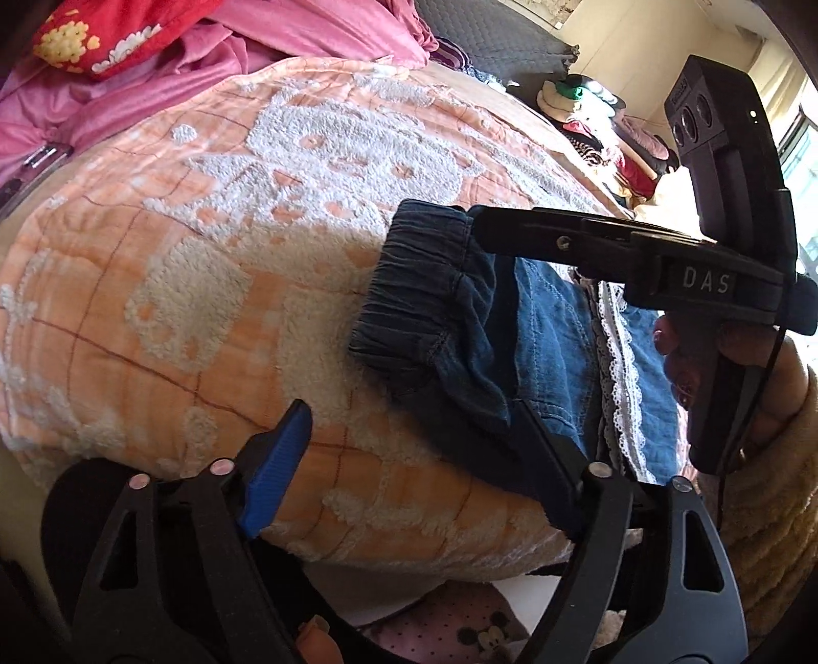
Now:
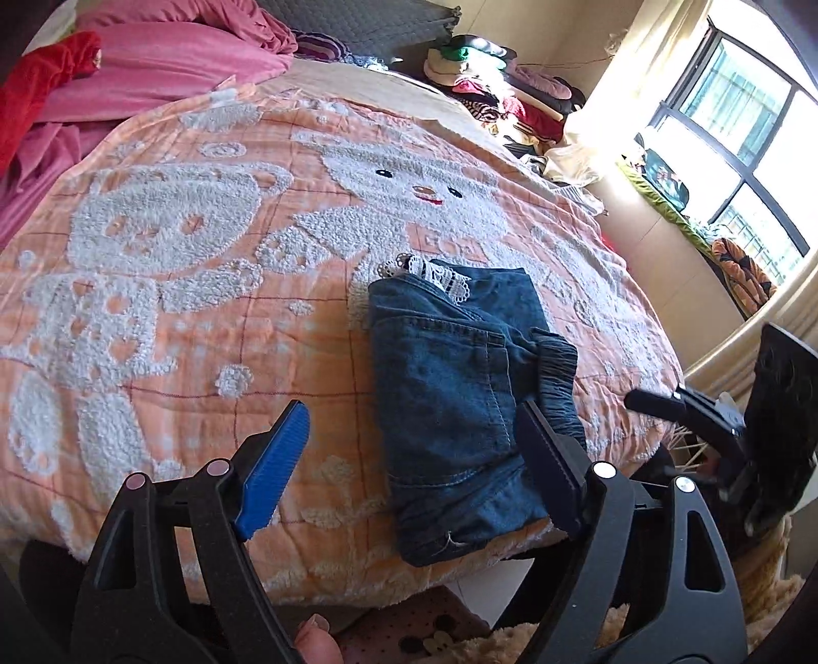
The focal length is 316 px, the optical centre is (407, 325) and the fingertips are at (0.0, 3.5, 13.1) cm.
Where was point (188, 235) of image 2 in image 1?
[400, 179]
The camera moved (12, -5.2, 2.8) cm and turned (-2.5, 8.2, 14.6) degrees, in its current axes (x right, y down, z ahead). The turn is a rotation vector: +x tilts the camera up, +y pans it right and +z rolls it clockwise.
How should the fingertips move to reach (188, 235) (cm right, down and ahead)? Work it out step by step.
Same point in image 1: (400, 179)
Lens distortion: too large to triangulate
Depth by eye: about 22.4 cm
Right of the camera: about -19.7 cm
Down from the camera: about -8.1 cm
From the fingertips = (right, down, depth) - fingertips = (-19.7, -8.1, 22.4) - (0.0, 3.5, 13.1) = (-19.7, -11.6, 9.3) cm
Would closing now pinch that exact spot? no
